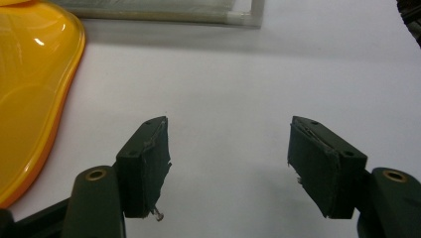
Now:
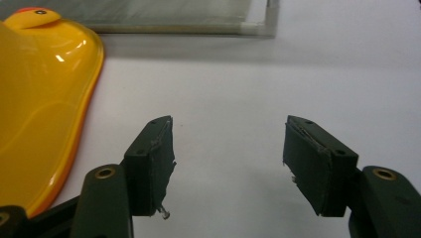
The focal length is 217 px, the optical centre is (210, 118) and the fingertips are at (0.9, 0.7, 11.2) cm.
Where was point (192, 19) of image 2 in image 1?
[178, 6]
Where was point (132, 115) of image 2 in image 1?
[116, 101]
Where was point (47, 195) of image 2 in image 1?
[22, 182]
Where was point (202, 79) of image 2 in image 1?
[189, 68]
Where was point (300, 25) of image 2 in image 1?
[285, 16]
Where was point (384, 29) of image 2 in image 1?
[365, 23]
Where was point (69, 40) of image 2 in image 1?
[47, 22]
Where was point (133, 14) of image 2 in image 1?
out of view
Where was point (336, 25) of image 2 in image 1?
[319, 18]
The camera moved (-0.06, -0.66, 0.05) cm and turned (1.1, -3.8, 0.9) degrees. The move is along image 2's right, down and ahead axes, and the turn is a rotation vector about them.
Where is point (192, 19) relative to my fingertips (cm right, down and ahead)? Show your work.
Match in image 1: (178, 6)
Lens distortion: small
Without the rotation = (178, 6) rotated by (-1.1, 3.8, -0.9) degrees = (191, 12)
Parallax in y = 12 − 19 = -7 px, too small to triangulate
Estimated depth ≈ 22.7 cm
Right of the camera = (x − centre x) × depth ÷ focal length = (192 − 210) × 22.7 ÷ 217 = -1.9 cm
Down from the camera = (y − centre y) × depth ÷ focal length = (19 − 118) × 22.7 ÷ 217 = -10.4 cm
Offset = (right, down, depth) − fingertips = (-1.9, -10.4, 22.7) − (0.9, 0.7, 11.2) = (-2.8, -11.1, 11.5) cm
Would the fingertips close on that exact spot? no
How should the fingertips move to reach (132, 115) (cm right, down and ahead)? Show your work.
Match in image 1: (116, 101)
Lens distortion: small
Without the rotation = (116, 101) rotated by (-1.1, 3.8, -0.9) degrees = (133, 107)
Parallax in y = 107 − 115 = -8 px, too small to triangulate
Estimated depth ≈ 16.9 cm
Right of the camera = (x − centre x) × depth ÷ focal length = (132 − 210) × 16.9 ÷ 217 = -6.1 cm
Down from the camera = (y − centre y) × depth ÷ focal length = (115 − 118) × 16.9 ÷ 217 = -0.2 cm
Offset = (right, down, depth) − fingertips = (-6.1, -0.2, 16.9) − (0.9, 0.7, 11.2) = (-7.0, -0.9, 5.7) cm
Would the fingertips close on that exact spot? no
